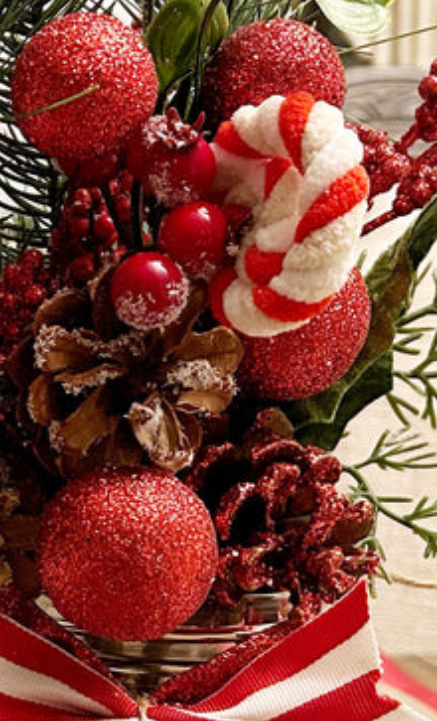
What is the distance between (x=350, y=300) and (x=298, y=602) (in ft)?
0.24

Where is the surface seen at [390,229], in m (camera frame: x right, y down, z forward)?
(0.12, -0.09, 1.23)

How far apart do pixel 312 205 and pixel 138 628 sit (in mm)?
98

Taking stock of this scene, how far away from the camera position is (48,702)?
0.40 metres

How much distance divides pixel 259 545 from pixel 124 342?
0.19 feet

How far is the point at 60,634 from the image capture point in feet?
1.35

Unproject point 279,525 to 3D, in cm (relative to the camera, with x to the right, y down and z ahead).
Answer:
(1, 4, 41)

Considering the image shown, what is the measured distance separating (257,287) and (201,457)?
0.16 feet

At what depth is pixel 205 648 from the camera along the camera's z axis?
0.41m

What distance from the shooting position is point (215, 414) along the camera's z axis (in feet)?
1.28

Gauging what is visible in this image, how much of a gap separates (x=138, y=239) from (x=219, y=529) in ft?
0.22

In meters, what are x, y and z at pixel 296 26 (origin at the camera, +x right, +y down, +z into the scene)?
(0.02, -0.08, 0.41)

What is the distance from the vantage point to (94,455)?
1.29 ft

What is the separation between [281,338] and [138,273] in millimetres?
41

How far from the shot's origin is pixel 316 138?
0.37 metres

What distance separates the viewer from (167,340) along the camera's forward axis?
15.1 inches

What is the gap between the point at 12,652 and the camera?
1.31 ft

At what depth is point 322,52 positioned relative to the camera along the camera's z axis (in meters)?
0.41
